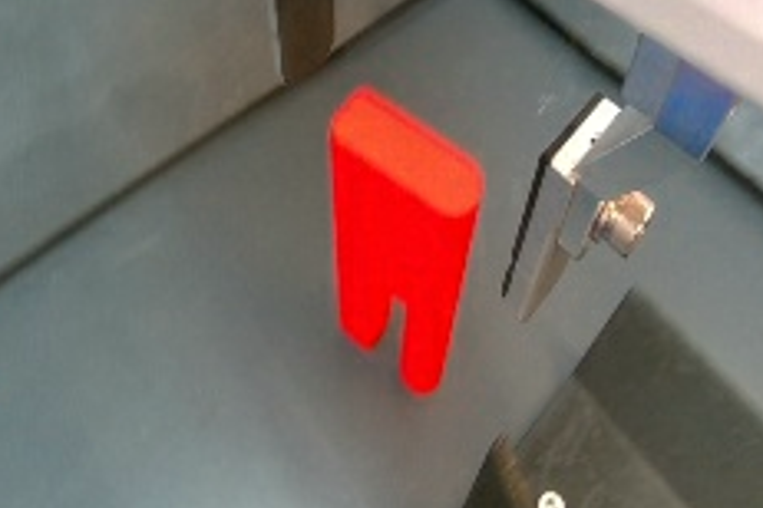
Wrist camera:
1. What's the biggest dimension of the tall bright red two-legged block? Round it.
0.10 meters
